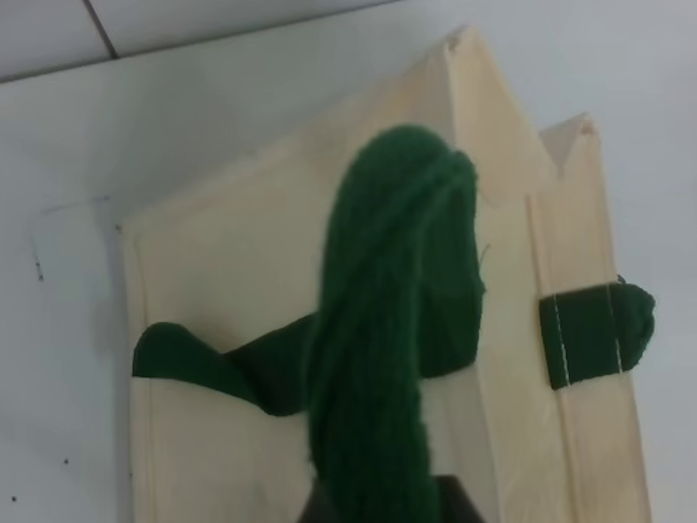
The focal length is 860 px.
Question: Ignore everything else; how wide is the green strap @ (597, 328)? In cm, please. No need to be exact.
Answer: roughly 4 centimetres

